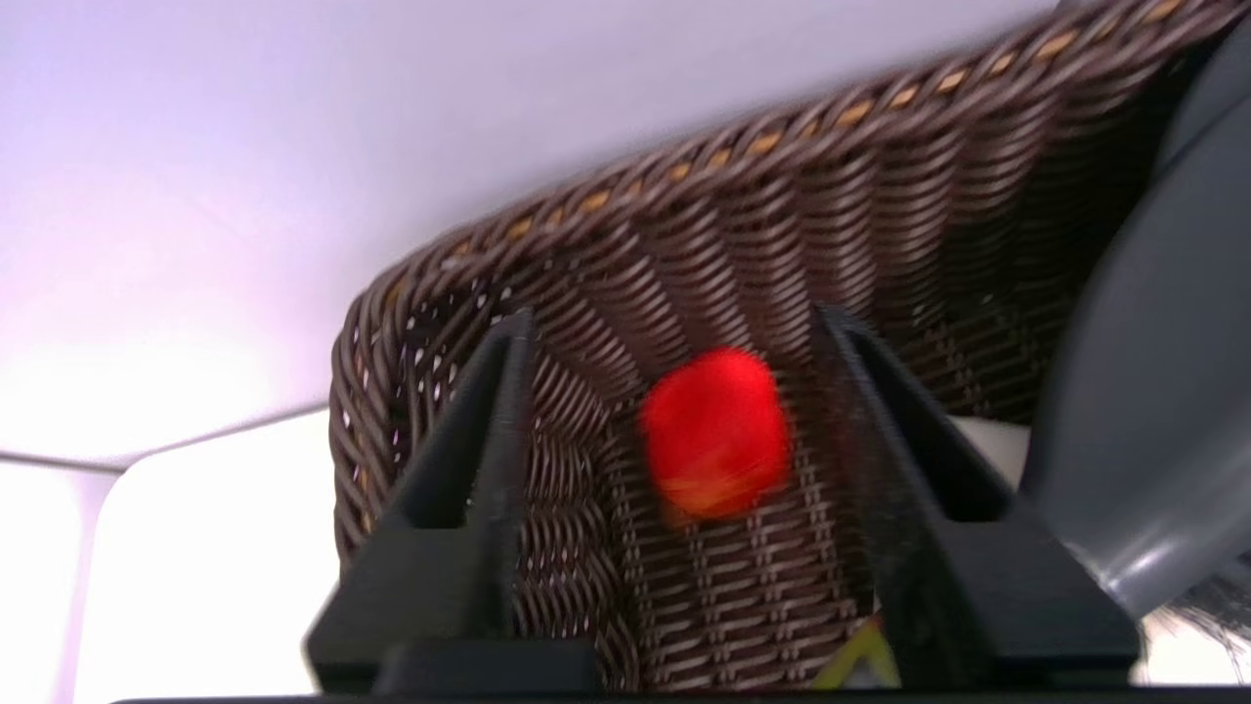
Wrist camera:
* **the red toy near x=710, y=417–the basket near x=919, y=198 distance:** 8.8 centimeters
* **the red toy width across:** 4.8 centimeters
